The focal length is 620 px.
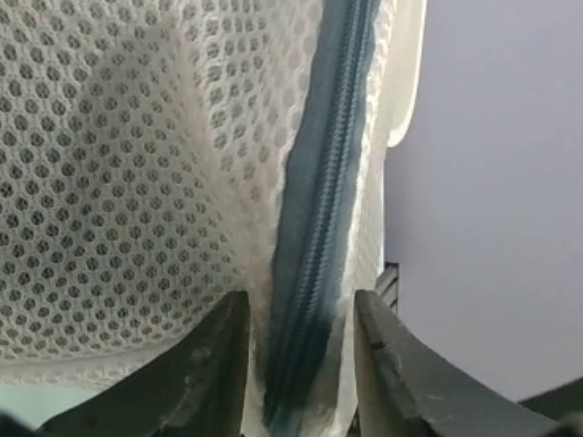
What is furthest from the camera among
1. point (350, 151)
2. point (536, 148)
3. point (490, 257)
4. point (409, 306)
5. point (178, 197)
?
point (409, 306)

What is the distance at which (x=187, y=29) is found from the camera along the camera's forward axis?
0.127 metres

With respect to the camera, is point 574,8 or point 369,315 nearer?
point 369,315

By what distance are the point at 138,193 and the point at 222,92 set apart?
3.2cm

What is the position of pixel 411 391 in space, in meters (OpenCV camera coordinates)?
(0.017, 0.024, 0.085)

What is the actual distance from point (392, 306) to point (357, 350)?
0.673 metres

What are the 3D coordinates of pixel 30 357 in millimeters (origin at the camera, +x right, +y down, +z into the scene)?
(-63, 33, 150)

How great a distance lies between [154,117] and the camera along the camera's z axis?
5.41 inches

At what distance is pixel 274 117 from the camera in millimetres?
125

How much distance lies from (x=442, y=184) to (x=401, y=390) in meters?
0.673

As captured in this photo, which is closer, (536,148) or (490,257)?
(536,148)

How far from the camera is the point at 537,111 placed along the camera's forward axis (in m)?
0.672

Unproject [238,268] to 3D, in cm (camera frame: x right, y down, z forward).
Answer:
(-1.2, 1.2, 14.5)

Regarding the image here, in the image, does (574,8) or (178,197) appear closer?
(178,197)

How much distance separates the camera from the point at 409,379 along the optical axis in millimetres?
90

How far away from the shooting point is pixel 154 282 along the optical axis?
14.8 centimetres

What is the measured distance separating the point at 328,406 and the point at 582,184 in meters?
0.631

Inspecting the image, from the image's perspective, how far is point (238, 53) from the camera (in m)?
0.130

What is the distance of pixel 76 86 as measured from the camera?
131 mm

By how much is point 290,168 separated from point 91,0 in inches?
2.07

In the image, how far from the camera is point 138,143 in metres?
0.139

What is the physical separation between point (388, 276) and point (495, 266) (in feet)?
0.418

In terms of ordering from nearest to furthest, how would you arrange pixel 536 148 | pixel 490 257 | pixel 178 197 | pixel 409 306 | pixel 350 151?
pixel 350 151 → pixel 178 197 → pixel 536 148 → pixel 490 257 → pixel 409 306
